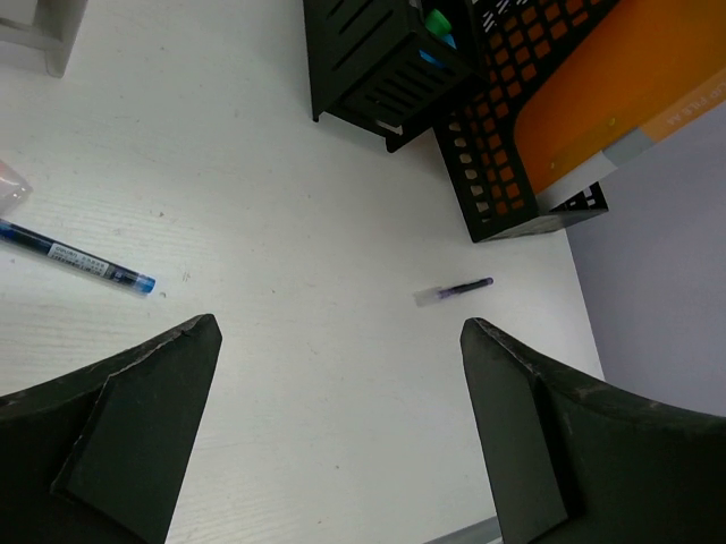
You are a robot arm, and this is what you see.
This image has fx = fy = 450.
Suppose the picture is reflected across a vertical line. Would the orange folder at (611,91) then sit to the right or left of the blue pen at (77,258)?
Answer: Left
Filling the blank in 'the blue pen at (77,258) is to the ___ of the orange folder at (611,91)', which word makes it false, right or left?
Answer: Right
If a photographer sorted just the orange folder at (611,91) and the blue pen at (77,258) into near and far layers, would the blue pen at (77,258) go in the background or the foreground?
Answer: The foreground
